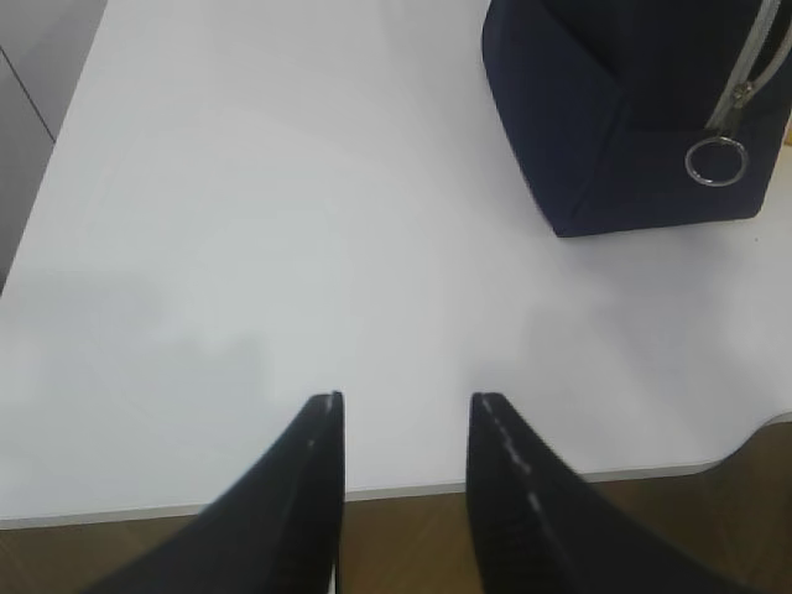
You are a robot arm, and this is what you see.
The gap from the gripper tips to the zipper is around 0.289 m.
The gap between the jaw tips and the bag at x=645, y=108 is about 0.266 m.
